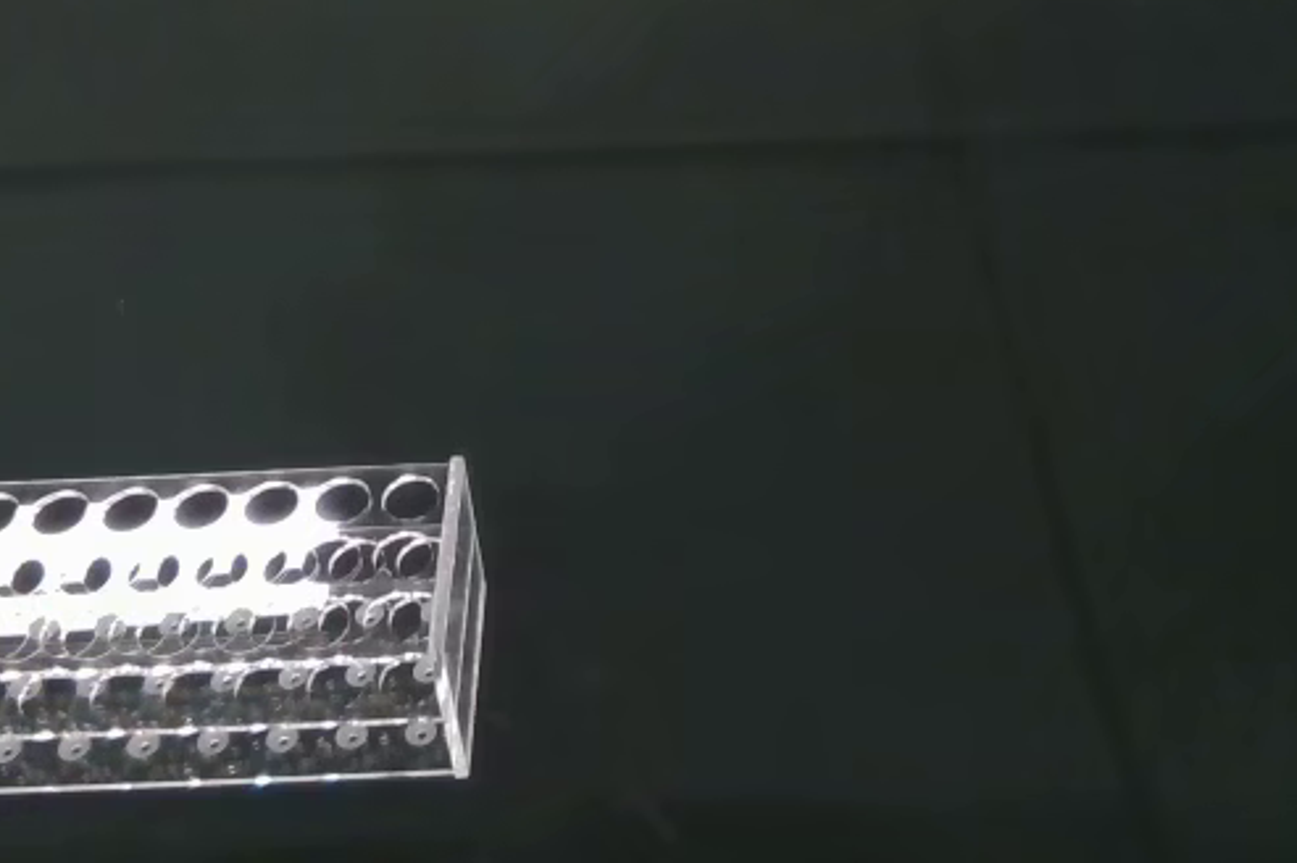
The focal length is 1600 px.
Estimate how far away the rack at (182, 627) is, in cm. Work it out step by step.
True size: about 10.5 cm
Edges: (155, 477), (166, 785)
Apparent size = sqrt((166 - 155)^2 + (785 - 477)^2) = 308 px
Distance = focal length * true size / apparent size = 1600 * 10.5 / 308 = 54.5 cm
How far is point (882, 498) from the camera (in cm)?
64.0
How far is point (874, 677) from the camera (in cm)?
57.9
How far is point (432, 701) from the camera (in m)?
0.55
